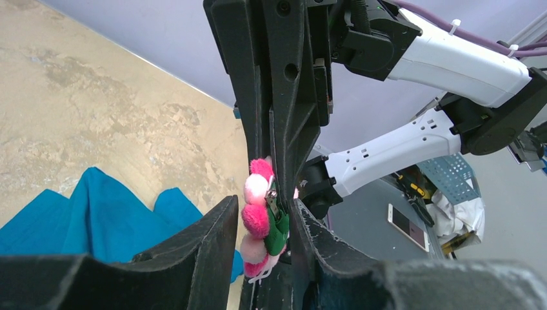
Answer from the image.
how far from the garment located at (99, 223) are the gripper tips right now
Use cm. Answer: Approximately 24.9 centimetres.
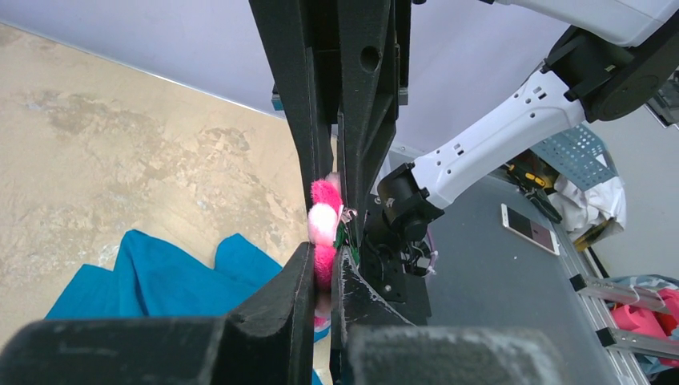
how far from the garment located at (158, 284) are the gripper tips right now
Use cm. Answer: Approximately 24.3 centimetres.
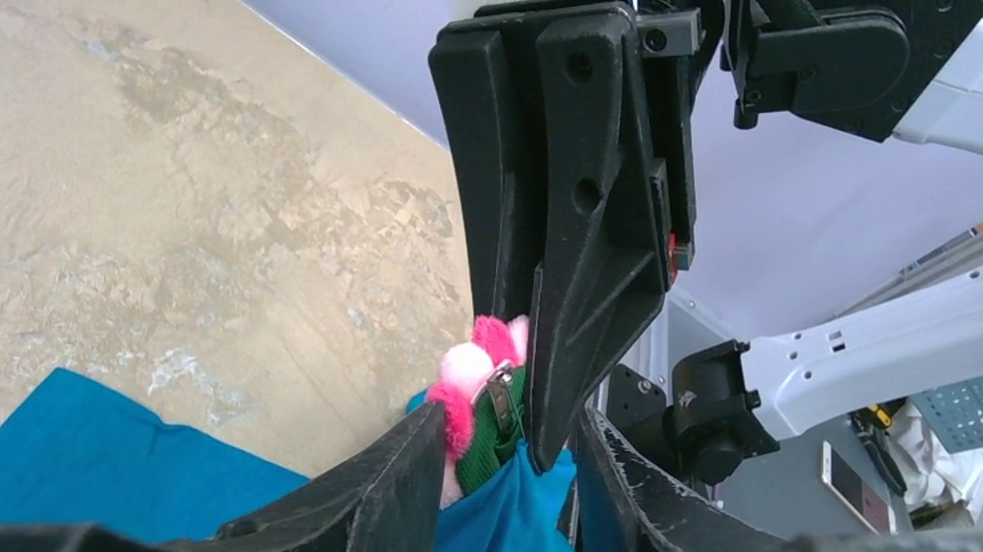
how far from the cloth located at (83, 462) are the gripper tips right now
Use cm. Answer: Approximately 26.0 centimetres.
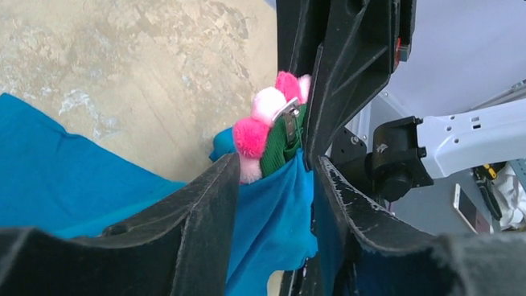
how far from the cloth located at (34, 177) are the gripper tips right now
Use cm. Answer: Approximately 24.2 centimetres.
